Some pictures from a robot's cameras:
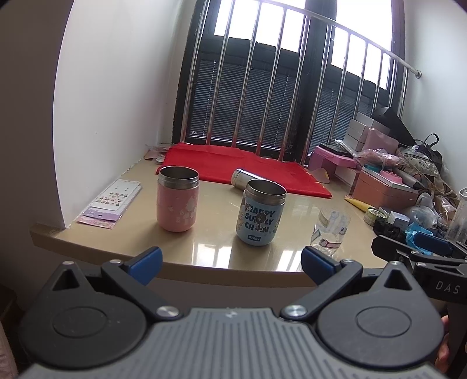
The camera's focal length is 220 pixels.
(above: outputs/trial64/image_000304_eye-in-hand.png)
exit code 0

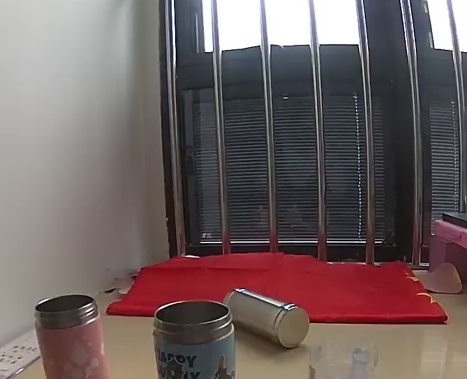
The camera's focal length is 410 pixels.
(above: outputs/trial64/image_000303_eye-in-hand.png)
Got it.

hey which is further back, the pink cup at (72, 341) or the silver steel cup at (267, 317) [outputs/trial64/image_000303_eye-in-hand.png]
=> the silver steel cup
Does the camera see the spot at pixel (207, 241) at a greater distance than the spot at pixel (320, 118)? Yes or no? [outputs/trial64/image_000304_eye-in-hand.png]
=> no
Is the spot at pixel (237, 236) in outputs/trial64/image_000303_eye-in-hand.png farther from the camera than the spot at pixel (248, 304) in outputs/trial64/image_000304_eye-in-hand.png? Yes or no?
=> yes
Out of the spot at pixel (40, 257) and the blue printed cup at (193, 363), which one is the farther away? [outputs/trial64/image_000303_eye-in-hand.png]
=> the spot at pixel (40, 257)
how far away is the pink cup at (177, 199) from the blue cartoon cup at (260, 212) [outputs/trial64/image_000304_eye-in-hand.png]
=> 152 millimetres
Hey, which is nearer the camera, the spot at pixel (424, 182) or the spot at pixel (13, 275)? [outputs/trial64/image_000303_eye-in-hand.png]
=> the spot at pixel (13, 275)
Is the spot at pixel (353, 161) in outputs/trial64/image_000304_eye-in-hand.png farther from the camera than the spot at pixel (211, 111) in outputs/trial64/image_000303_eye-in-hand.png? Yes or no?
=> no
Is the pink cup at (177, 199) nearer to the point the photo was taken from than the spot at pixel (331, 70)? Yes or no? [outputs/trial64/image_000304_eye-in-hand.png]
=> yes
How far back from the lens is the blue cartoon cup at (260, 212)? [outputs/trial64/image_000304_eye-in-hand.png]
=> 385 millimetres
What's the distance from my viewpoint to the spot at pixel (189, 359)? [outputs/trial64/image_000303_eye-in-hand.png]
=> 357 millimetres
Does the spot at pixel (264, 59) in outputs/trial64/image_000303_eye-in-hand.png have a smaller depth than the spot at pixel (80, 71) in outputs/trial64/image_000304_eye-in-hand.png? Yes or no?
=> no
